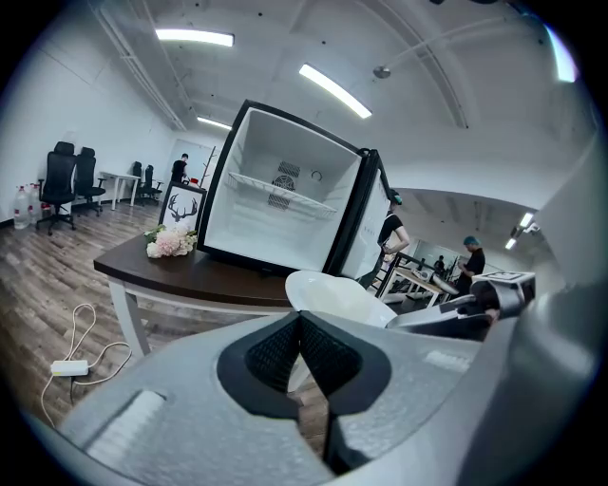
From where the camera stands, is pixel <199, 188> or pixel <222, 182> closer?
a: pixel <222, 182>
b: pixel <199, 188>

a

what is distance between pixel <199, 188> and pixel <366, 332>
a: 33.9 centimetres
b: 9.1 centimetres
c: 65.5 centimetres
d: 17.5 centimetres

c

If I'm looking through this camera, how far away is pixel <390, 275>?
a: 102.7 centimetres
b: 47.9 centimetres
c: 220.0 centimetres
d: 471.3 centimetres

c

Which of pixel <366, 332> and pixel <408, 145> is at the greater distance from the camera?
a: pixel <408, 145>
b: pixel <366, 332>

a

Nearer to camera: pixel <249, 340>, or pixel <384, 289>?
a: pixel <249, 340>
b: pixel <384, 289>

a

